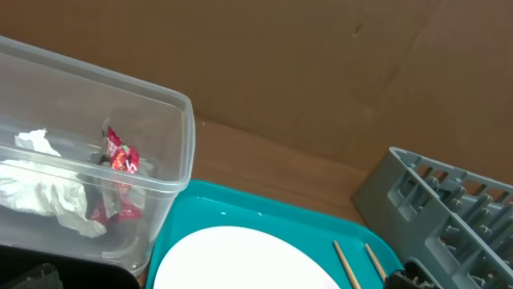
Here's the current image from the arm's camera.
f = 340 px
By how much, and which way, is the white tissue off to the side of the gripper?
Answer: left: 16.1 centimetres
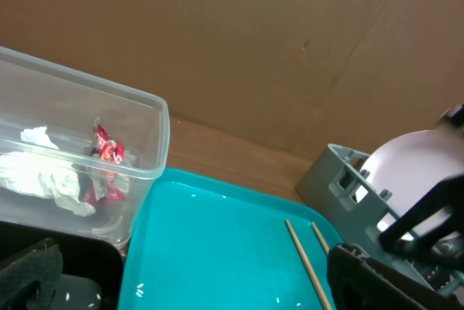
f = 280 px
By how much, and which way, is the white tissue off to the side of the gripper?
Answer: left: 15.8 centimetres
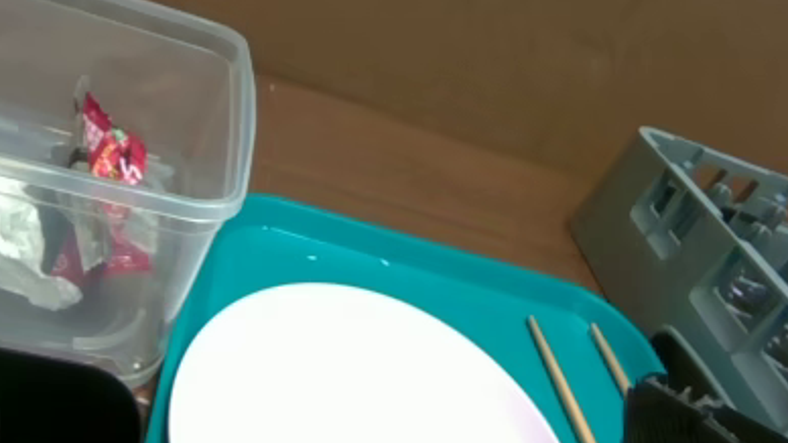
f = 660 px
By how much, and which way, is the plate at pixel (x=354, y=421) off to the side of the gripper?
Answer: right: 1.9 centimetres
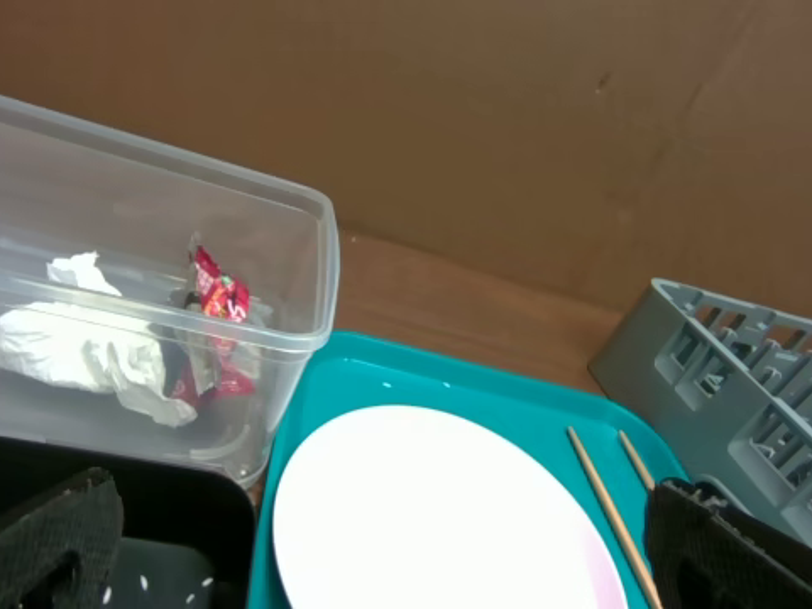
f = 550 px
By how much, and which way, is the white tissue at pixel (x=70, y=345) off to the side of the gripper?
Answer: left: 16.1 centimetres
